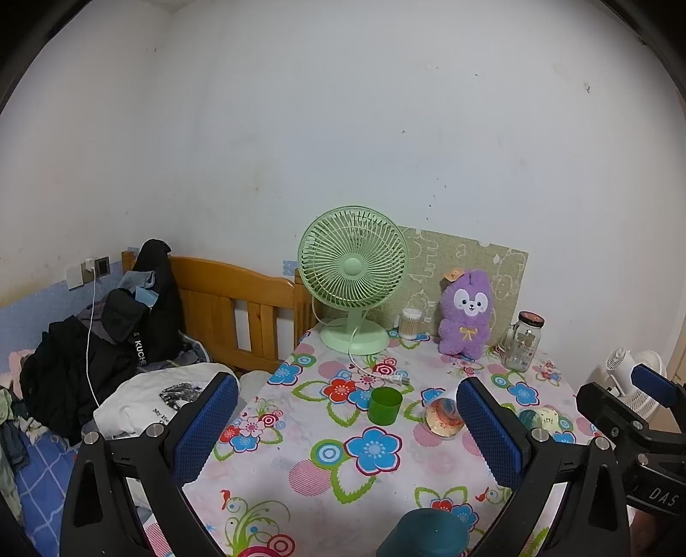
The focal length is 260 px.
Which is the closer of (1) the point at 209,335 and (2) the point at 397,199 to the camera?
(2) the point at 397,199

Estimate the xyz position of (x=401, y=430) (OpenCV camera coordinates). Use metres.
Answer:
(0.090, 0.211, 0.380)

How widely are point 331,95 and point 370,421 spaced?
2.595 feet

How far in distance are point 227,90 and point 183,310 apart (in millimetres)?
814

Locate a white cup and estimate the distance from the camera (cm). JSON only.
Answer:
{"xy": [443, 417], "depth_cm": 40.5}

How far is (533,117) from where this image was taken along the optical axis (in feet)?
1.502

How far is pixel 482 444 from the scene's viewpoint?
7.7 cm

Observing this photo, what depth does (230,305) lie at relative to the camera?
0.806 metres

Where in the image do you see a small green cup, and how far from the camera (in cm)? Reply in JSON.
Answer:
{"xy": [386, 405], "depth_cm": 40.8}

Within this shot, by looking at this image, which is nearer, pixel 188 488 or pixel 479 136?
pixel 188 488

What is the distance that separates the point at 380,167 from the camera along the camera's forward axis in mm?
616

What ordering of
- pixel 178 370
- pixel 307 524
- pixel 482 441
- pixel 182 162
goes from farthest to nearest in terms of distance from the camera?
pixel 182 162 > pixel 178 370 > pixel 307 524 > pixel 482 441

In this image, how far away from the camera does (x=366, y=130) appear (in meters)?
0.591

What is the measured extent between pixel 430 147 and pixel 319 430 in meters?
0.677

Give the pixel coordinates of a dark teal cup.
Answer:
[424, 535]

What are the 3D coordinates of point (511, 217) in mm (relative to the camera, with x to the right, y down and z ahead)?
(439, -215, 575)

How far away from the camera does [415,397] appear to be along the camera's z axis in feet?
1.514

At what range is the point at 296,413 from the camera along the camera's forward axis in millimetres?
399

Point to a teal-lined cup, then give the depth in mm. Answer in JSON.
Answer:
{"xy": [539, 419], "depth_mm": 305}

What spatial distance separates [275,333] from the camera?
0.816m

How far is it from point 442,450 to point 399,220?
0.536 meters
